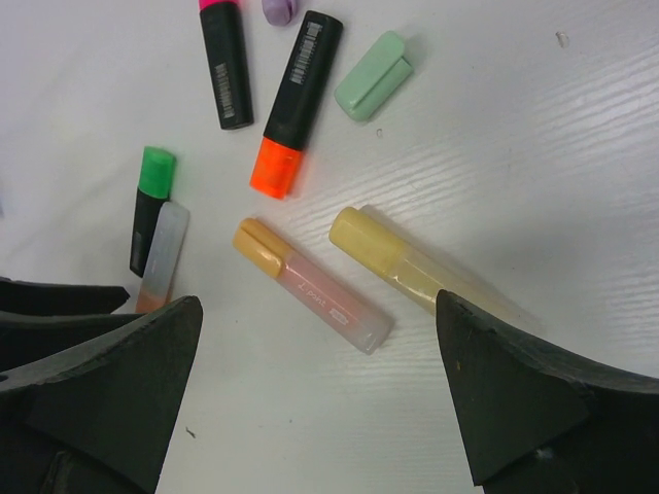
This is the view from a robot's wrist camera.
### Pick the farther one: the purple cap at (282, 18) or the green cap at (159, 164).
green cap

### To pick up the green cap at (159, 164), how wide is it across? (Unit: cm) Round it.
2

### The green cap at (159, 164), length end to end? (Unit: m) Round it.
0.03

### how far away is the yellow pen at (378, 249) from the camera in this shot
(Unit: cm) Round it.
21

